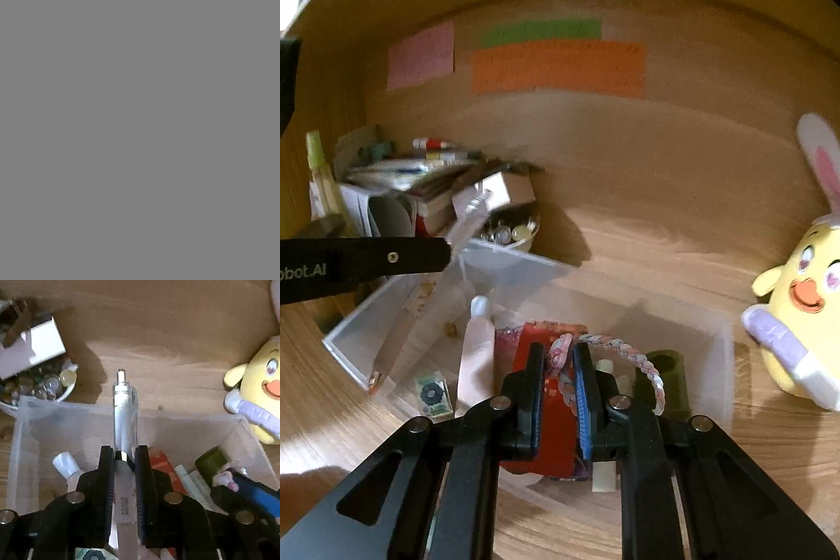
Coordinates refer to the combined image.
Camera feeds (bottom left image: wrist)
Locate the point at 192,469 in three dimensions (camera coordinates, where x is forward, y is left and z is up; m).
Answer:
(0.278, -0.065, -0.062)

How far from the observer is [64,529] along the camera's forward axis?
2.59 inches

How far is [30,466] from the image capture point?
20.1 cm

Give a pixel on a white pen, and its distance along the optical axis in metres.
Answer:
(125,415), 0.132 metres

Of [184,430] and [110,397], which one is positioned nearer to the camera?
[184,430]

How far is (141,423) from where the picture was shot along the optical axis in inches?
9.10

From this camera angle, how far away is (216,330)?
0.328 meters

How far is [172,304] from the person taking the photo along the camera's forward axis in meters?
0.277

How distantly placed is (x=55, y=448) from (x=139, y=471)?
0.163 meters

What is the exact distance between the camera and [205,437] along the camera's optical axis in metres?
0.288

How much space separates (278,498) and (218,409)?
0.271 m

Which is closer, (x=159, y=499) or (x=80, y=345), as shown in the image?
(x=159, y=499)

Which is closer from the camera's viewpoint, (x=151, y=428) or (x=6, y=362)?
(x=6, y=362)

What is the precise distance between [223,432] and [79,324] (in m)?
0.233

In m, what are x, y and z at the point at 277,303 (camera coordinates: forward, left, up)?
(0.290, -0.228, 0.179)

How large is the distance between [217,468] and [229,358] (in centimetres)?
22.1

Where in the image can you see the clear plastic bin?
(24, 438)

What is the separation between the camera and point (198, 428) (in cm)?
26.8

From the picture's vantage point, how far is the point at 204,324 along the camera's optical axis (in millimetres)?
315
